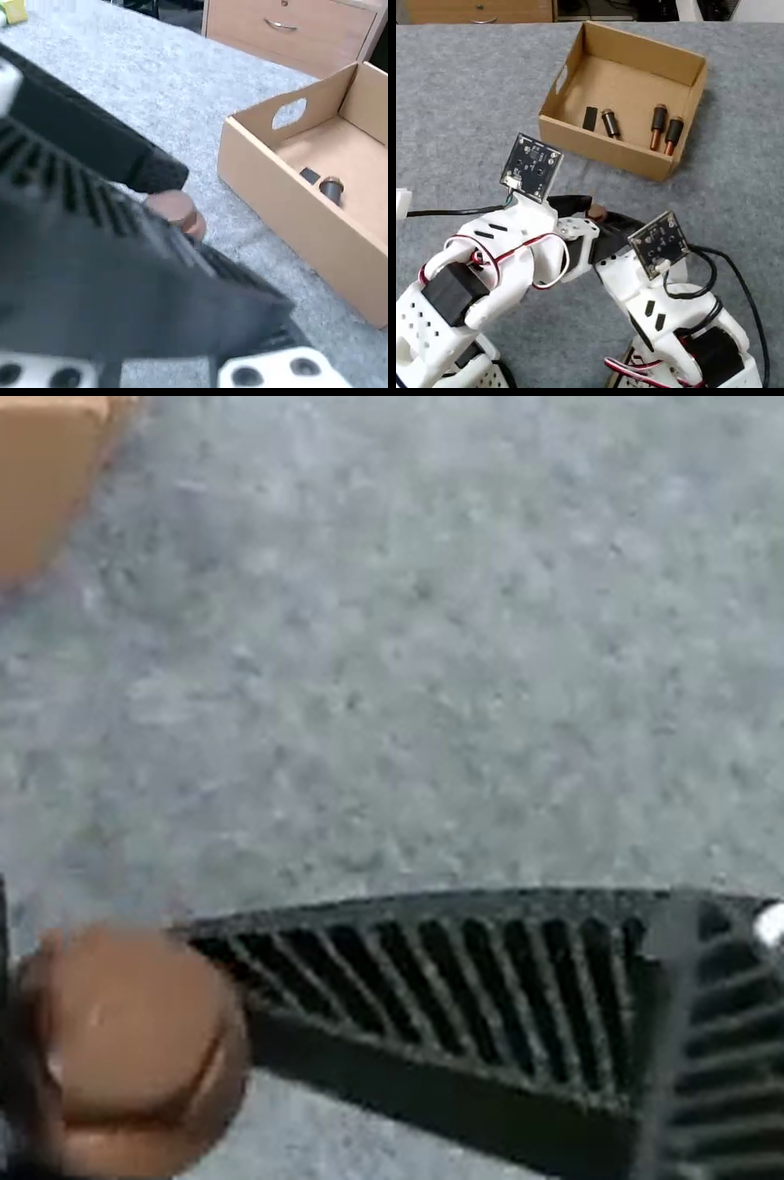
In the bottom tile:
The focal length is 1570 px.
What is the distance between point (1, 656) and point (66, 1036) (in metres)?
0.20

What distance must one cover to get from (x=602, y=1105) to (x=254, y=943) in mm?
32

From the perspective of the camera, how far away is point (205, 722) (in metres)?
0.33

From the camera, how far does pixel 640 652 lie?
1.288ft

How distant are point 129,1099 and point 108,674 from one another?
8.25 inches

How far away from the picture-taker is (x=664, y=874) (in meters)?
0.36

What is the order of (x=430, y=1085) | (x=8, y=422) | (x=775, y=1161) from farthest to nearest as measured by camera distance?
(x=8, y=422) → (x=430, y=1085) → (x=775, y=1161)

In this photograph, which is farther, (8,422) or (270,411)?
(270,411)

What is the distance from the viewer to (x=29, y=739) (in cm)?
30.9

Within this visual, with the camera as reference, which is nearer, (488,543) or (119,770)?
(119,770)

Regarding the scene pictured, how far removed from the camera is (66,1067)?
123 millimetres

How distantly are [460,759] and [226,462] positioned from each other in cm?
8.8

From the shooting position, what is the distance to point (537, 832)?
0.35 meters

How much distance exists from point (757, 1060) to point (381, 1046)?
35 mm

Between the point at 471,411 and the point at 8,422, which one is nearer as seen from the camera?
the point at 8,422

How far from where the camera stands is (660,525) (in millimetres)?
417

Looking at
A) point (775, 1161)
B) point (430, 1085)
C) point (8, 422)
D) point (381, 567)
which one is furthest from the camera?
point (381, 567)

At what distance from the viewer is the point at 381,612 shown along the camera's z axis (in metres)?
0.36

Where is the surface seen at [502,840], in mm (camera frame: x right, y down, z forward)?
(23, 11, 346)

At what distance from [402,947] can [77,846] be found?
17.2 centimetres

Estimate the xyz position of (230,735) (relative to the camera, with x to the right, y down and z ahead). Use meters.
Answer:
(-0.033, -0.011, 0.329)

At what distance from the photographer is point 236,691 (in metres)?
0.34

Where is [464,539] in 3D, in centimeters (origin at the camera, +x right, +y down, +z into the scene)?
(1.7, -6.0, 38.5)
